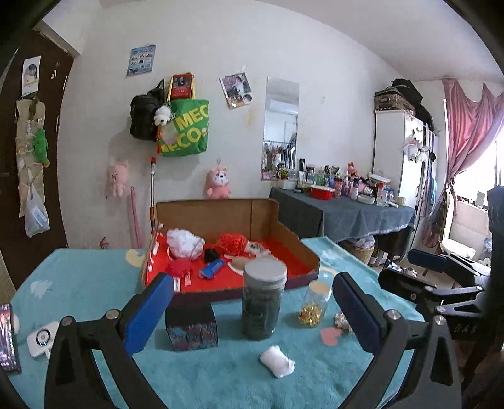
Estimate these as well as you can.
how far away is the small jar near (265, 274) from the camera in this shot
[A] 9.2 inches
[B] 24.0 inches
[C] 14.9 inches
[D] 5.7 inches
A
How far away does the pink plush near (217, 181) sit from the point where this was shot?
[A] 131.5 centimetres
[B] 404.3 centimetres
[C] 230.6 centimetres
A
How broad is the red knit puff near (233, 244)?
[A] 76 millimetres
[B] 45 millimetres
A
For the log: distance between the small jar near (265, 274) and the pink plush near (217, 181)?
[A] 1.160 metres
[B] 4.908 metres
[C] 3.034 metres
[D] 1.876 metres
A
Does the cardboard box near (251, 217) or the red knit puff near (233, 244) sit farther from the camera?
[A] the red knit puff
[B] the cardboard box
B
